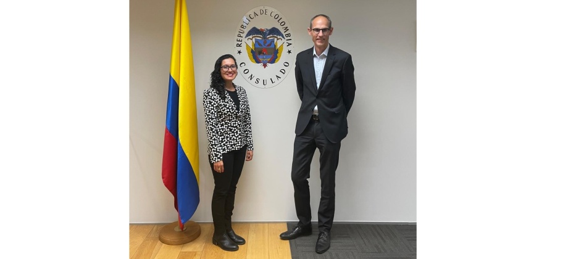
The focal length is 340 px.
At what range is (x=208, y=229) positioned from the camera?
2.79 metres

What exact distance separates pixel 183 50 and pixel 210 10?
55cm

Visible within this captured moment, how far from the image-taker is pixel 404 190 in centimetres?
297

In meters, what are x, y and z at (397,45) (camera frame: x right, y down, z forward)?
(0.96, -0.70, 2.86)

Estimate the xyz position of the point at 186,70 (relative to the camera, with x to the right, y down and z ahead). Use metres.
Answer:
(-0.70, -0.42, 2.45)

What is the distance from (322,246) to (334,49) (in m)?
1.45

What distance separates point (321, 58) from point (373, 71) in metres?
0.56

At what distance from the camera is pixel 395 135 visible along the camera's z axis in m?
2.93

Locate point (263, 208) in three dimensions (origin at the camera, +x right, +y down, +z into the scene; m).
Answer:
(-0.17, 0.68, 2.93)

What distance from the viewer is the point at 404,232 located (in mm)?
2768

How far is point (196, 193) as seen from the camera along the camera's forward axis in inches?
101

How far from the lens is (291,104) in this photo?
2.87 meters

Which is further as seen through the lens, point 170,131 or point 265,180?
point 265,180

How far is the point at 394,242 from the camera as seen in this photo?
258cm

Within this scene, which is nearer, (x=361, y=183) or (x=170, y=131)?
(x=170, y=131)

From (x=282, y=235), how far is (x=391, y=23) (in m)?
1.95

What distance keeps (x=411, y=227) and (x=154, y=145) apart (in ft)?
7.46

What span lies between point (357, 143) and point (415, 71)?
0.77m

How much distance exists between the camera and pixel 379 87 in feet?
9.46

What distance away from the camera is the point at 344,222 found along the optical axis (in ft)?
9.68
